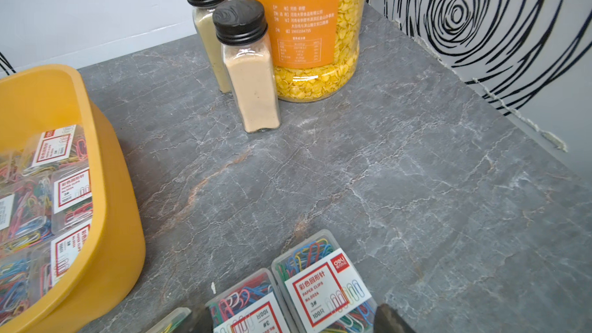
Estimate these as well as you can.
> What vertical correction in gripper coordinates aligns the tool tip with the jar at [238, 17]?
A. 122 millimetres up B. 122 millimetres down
A.
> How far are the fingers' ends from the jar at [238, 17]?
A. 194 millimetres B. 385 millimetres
A.
